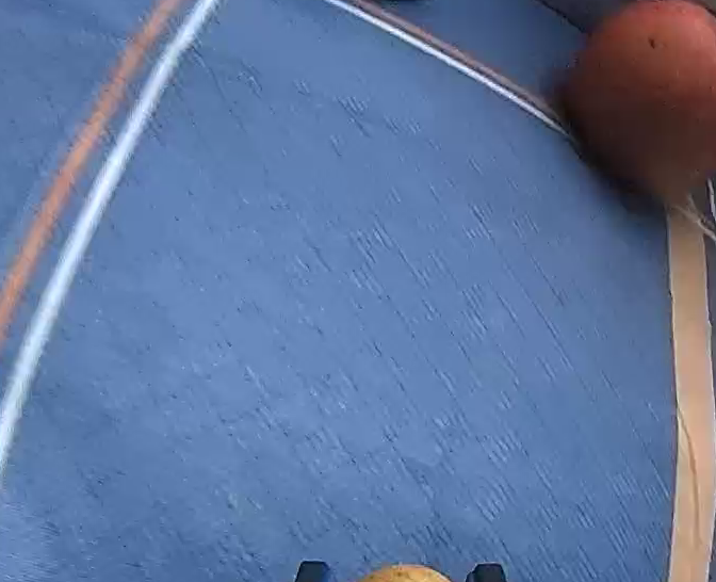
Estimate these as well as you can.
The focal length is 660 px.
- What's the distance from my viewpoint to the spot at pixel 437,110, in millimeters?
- About 209 millimeters.
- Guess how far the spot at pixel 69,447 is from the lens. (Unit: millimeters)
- I'd estimate 121 millimeters.
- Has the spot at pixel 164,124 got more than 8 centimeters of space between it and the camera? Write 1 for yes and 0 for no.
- 1
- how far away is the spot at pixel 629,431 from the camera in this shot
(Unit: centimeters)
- Looks like 19 centimeters.
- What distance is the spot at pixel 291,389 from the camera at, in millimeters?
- 148 millimeters, roughly.
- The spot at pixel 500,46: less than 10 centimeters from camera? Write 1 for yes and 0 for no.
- 0
